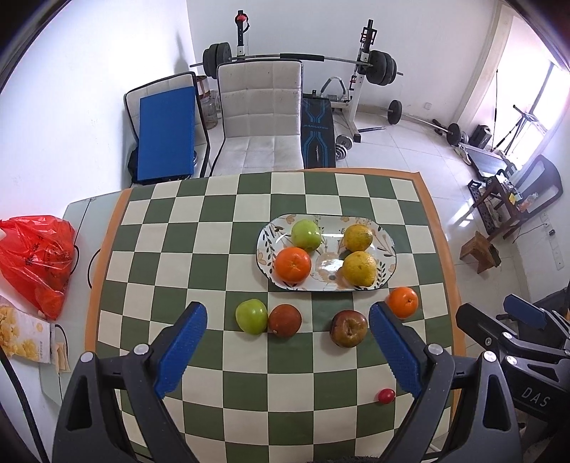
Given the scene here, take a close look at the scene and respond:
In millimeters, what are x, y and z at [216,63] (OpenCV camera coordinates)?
(-506, -1281, 1117)

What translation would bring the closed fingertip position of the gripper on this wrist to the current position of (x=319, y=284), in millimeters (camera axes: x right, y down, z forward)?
(58, 41, 252)

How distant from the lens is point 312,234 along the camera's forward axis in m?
0.39

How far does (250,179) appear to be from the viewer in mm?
510

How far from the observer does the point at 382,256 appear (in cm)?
41.3

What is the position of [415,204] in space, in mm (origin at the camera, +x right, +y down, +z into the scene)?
(336, -99, 495)

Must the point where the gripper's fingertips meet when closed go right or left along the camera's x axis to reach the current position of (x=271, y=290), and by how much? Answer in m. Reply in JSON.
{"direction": "left", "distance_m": 0.028}

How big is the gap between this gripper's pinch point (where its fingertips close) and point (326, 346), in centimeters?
27.2

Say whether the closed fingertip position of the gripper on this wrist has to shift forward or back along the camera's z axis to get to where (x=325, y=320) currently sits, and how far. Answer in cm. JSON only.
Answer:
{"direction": "forward", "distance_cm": 23.8}

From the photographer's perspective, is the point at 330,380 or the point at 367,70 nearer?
the point at 330,380

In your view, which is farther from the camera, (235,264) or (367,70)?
(367,70)

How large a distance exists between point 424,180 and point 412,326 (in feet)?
5.42

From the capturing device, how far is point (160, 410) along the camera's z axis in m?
0.04

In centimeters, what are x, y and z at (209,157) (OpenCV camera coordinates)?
(-41.0, -44.8, 104.8)

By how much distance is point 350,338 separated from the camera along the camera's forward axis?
305 mm

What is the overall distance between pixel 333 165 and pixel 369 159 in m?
0.46

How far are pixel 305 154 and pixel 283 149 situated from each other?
18.46 inches

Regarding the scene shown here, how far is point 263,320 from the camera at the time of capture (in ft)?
1.08

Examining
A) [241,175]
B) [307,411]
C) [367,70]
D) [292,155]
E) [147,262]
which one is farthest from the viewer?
[367,70]

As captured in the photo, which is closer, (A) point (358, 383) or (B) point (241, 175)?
(A) point (358, 383)

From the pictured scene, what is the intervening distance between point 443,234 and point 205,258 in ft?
1.86

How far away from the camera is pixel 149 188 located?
1.631 feet

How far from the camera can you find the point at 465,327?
0.10 meters

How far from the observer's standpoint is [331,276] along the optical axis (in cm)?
39.8

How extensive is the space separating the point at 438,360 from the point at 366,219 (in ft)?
1.30

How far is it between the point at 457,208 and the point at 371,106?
138.9 cm

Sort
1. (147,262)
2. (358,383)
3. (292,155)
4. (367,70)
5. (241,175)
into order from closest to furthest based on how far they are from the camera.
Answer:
(358,383), (147,262), (241,175), (292,155), (367,70)
